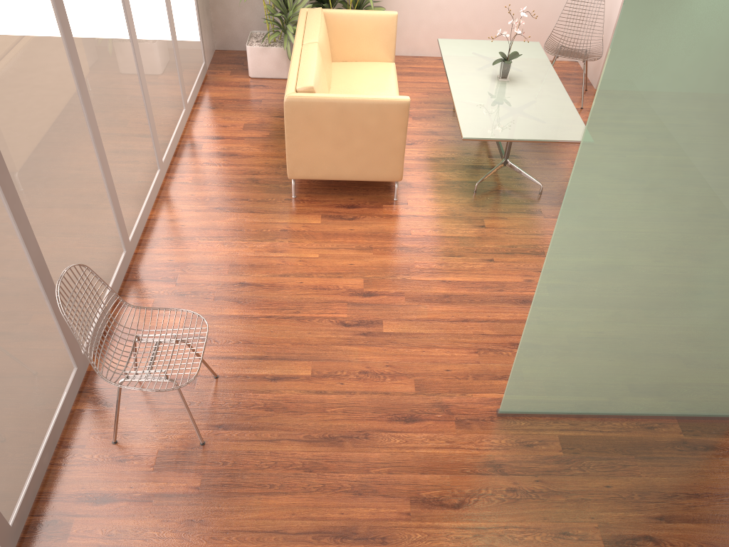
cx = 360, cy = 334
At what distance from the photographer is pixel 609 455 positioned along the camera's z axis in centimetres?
323

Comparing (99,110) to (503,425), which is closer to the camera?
(503,425)

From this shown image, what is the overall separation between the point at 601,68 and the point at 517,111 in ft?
7.16

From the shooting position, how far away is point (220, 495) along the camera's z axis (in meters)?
2.99

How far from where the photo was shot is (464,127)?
14.9ft

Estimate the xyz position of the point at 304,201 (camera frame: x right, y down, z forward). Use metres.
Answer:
(-0.42, -1.02, 4.79)

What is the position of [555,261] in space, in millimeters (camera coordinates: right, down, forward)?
(826, -307, 2650)

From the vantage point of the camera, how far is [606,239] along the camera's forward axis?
8.44ft

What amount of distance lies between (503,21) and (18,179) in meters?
5.57

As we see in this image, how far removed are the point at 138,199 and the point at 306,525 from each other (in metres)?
2.64

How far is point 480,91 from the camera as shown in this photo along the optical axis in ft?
16.3

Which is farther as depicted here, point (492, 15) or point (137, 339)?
point (492, 15)

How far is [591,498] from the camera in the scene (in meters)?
3.05

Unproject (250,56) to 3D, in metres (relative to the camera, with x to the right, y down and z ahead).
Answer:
(-1.08, -2.73, 6.17)

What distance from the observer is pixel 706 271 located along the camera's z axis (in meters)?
2.69

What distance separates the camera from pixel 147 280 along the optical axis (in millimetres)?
4072

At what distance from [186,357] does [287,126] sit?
1.83 meters

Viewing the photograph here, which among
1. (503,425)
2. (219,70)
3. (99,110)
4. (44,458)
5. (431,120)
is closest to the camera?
(44,458)

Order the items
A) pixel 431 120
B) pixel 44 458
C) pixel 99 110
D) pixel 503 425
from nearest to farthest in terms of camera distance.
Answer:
1. pixel 44 458
2. pixel 503 425
3. pixel 99 110
4. pixel 431 120

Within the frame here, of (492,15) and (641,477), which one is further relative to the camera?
(492,15)

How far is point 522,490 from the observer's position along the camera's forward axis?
3.07 meters

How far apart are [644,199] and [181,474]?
2.40 metres

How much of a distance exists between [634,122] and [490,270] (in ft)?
6.82
